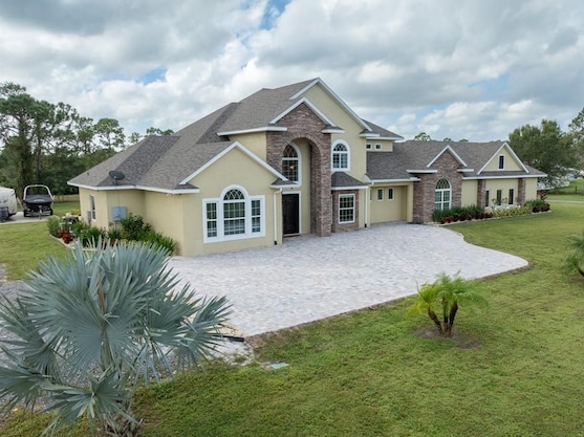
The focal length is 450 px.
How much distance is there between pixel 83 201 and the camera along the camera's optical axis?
2570 cm

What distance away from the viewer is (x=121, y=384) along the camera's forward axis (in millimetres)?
5259

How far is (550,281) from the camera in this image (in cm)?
1455

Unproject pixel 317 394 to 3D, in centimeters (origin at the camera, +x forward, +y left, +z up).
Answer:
(747, -43, -296)

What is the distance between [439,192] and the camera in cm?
2921

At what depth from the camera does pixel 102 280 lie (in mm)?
5382

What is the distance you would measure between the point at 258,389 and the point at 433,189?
23.4 meters

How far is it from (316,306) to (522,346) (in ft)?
16.4

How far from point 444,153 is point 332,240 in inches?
450

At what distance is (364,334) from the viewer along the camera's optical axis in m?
10.0

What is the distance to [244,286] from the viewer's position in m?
13.9

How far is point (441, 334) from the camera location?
9918 millimetres

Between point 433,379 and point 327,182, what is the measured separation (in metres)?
16.0

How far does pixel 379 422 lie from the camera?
664cm

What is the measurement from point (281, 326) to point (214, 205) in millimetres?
9605

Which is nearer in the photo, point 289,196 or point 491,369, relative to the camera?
point 491,369

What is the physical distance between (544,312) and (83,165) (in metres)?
46.7

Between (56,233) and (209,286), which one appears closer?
(209,286)

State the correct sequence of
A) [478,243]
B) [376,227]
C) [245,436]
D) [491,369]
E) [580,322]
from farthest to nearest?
[376,227] → [478,243] → [580,322] → [491,369] → [245,436]

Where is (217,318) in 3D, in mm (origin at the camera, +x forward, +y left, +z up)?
(6111, 1008, -1354)

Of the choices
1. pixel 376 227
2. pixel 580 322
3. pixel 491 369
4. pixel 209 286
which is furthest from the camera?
pixel 376 227

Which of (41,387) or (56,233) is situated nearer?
(41,387)

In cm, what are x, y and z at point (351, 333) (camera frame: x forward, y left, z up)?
(1012, -136, -262)
